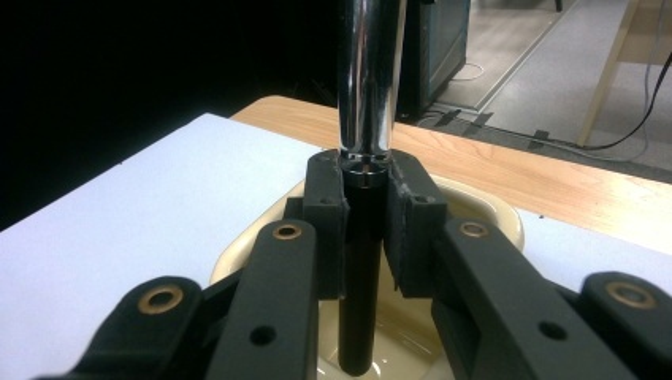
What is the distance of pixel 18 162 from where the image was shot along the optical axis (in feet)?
1.770

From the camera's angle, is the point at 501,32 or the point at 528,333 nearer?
the point at 528,333

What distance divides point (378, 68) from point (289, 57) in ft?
4.140

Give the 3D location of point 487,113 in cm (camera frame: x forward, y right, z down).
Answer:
(161.2, 71.3, -36.0)

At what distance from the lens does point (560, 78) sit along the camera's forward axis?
1.759 meters

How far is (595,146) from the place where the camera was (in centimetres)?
132.6

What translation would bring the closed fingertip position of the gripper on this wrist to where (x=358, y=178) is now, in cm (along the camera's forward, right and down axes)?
(-1.8, -0.2, -1.0)

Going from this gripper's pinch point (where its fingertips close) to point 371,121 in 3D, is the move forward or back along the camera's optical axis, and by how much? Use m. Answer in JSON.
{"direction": "back", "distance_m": 0.023}

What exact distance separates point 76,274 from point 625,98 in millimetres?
2007

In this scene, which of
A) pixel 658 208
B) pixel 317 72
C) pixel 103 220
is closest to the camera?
pixel 658 208

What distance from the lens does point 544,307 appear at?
0.176ft

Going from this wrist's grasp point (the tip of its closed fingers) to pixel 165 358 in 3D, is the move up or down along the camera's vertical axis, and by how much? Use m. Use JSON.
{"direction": "down", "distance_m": 0.017}

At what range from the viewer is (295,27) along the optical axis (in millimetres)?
1208

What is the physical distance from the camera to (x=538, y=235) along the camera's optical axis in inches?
9.15

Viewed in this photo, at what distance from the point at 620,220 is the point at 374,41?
0.892 feet

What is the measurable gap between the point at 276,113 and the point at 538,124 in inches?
55.70

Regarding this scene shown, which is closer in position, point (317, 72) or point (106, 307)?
point (106, 307)

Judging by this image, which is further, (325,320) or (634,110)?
(634,110)

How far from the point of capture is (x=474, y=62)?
205.4 cm

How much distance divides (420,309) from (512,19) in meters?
2.955

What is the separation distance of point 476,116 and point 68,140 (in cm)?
153.7

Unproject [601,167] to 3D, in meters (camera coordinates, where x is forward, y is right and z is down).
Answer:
(1.237, 0.963, -0.082)

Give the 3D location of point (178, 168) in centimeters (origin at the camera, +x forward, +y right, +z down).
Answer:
(36.1, -16.5, -2.2)

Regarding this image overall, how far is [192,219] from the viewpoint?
298 mm

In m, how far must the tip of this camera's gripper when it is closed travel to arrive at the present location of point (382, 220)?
0.014

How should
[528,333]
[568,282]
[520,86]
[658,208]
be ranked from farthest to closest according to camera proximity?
[520,86], [658,208], [568,282], [528,333]

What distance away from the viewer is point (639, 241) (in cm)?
23.8
